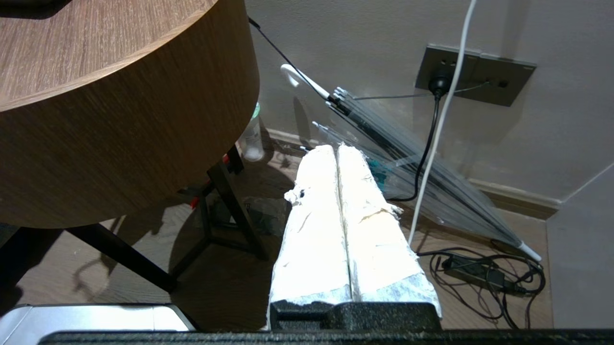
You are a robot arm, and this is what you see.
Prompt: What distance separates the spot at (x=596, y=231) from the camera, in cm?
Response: Close to 61 cm.

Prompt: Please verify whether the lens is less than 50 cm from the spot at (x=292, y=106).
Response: Nope

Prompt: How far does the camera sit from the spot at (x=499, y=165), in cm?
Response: Its depth is about 71 cm.

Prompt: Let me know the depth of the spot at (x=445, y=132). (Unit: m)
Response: Around 0.68 m.

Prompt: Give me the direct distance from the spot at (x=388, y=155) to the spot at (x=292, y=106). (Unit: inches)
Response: Around 11 in.

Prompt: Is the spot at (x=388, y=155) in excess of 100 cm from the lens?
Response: Nope

